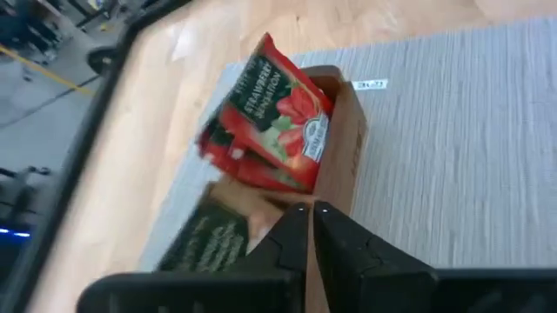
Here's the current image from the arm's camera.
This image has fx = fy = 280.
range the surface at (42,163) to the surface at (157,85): 3046 mm
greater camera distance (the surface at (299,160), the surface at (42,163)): The surface at (42,163)
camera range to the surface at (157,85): 413 mm
